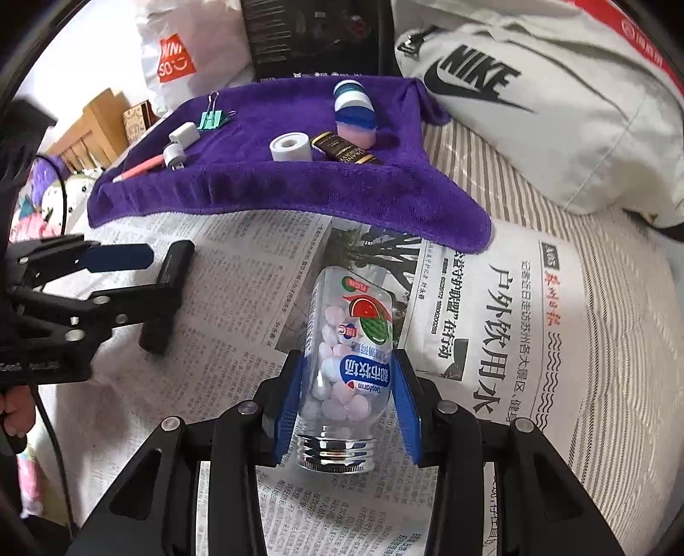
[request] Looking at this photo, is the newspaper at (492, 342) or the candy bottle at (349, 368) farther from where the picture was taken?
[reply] the newspaper
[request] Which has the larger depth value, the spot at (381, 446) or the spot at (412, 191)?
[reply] the spot at (412, 191)
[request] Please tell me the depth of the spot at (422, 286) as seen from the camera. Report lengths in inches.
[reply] 5.5 inches
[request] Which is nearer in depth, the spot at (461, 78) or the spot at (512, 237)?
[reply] the spot at (512, 237)
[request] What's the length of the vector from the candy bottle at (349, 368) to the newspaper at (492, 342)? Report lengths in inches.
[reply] 3.1 inches
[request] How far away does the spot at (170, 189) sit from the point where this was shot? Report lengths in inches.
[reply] 6.5 inches
